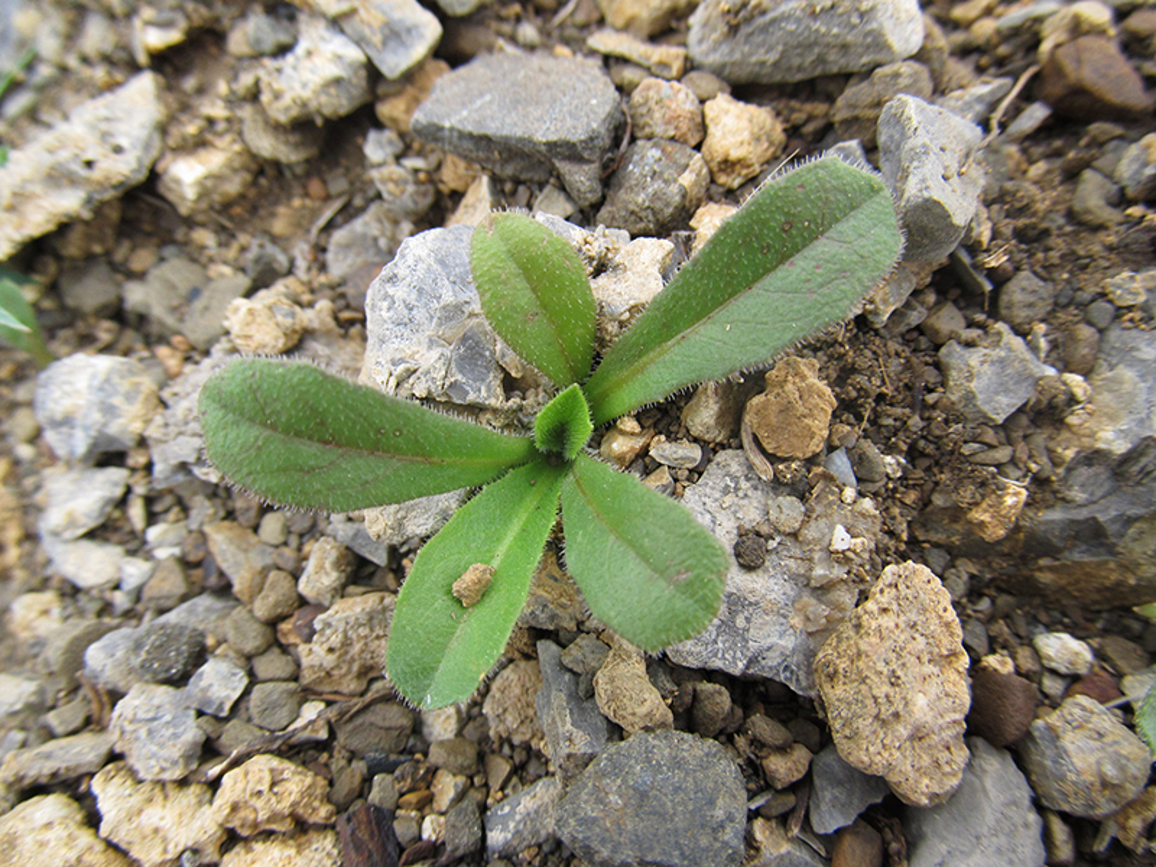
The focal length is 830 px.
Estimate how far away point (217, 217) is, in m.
0.166
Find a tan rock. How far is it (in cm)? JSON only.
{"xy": [899, 687], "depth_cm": 10.9}
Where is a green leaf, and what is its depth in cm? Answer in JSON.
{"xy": [341, 440], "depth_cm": 11.5}
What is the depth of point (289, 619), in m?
0.139
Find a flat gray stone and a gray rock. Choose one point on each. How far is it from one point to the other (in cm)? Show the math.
Flat gray stone: at (526, 119), depth: about 14.1 cm
Gray rock: at (782, 583), depth: about 11.9 cm
Difference across the image: about 8.4 cm
Depth difference = 14.1 - 11.9 = 2.2 cm
Straight-line distance = sqrt(difference across the image^2 + depth difference^2) = sqrt(8.4^2 + 2.2^2) = 8.7 cm
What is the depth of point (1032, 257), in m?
0.133
